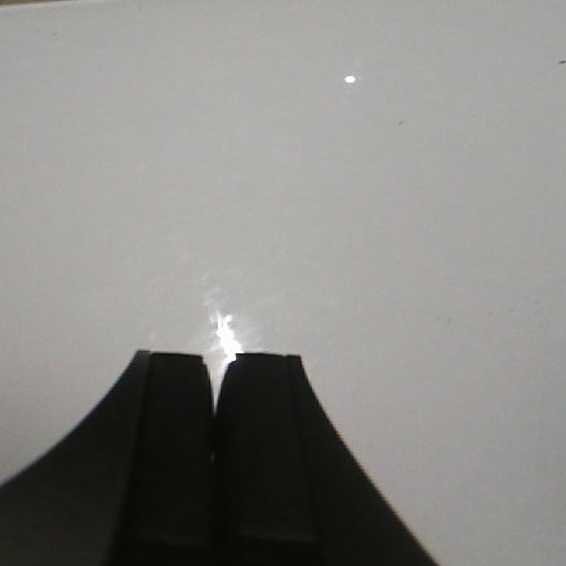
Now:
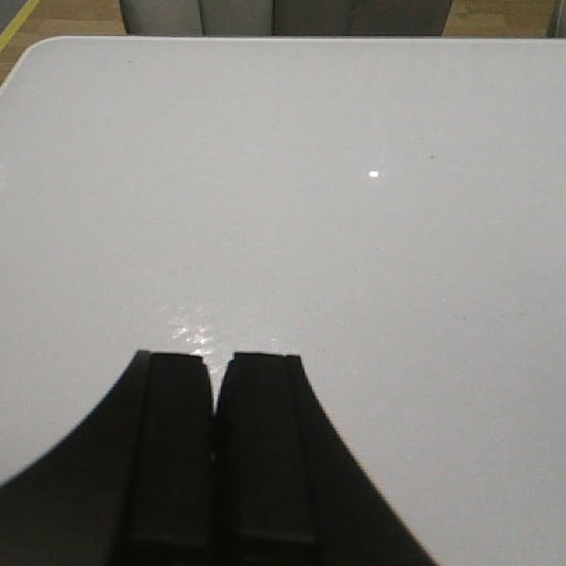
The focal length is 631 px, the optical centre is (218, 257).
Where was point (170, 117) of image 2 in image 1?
[109, 98]
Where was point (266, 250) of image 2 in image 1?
[225, 256]
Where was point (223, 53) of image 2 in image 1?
[163, 10]
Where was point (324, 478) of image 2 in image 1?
on the gripper
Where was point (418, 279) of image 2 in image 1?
[393, 275]
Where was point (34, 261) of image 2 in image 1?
out of view
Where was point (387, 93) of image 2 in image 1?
[348, 44]
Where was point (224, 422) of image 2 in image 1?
on the gripper
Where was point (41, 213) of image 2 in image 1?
out of view
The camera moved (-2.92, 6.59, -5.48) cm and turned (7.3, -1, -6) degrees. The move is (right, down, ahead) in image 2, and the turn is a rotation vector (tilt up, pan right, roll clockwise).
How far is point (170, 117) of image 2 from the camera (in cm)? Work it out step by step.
In image 1: (109, 98)
Lens distortion: small
With the camera's turn undone = (109, 98) rotated by (-7.3, 1, 6) degrees = (135, 172)
Shift in y = 172 - 117 = 55 px
Pixels from centre = 172 - 257 = -85 px
Depth = (focal length × move down - pixels from centre × move ahead) / shift = (631 × 6.59 - (-85) × (-5.48)) / 55 = (4158.29 - 465.8) / 55 = 3692.49 / 55 = 67.1 cm
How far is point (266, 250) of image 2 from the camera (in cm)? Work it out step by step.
In image 1: (225, 256)
Lens distortion: small
With the camera's turn undone = (225, 256) rotated by (-7.3, 1, 6) degrees = (232, 338)
Shift in y = 338 - 250 = 88 px
Pixels from centre = 338 - 257 = 81 px
Depth = (focal length × move down - pixels from centre × move ahead) / shift = (631 × 6.59 - 81 × (-5.48)) / 88 = (4158.29 - (-443.88)) / 88 = 4602.17 / 88 = 52.3 cm
